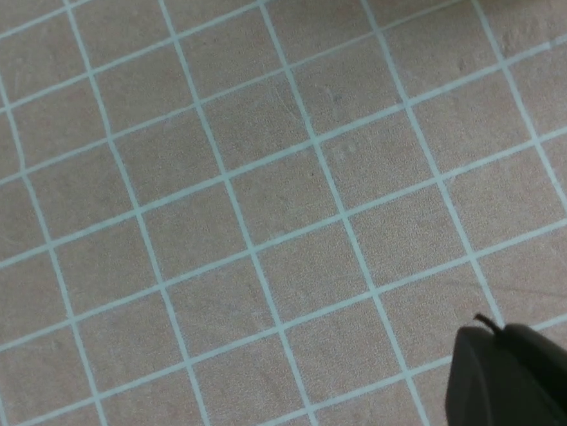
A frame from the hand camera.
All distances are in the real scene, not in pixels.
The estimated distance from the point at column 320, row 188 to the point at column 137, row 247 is 10 cm.
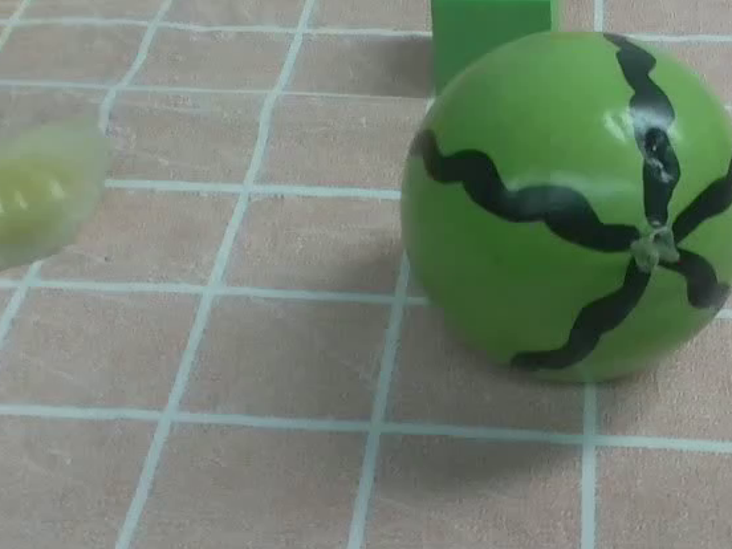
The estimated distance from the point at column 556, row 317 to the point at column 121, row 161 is 16 cm.
